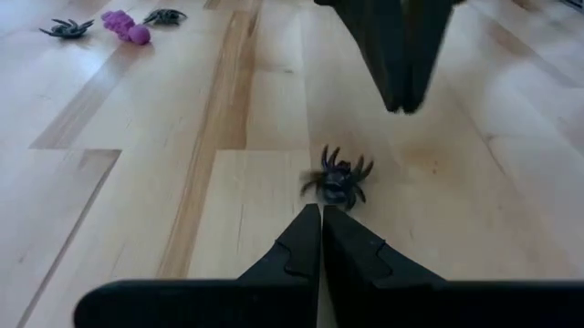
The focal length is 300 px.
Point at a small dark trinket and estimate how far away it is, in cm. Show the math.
Location: (162, 16)
Opposite edges: (148, 16), (186, 17)
Apparent size = √((186 - 148)² + (17 - 16)²) = 38 px
True size ≈ 3.0 cm
Distance = focal length × true size / apparent size = 300 × 3.0 / 38 = 23.7 cm
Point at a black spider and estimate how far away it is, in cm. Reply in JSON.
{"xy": [335, 180], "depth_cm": 12.1}
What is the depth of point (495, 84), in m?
0.186
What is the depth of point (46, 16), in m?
0.238
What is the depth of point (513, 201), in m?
0.121
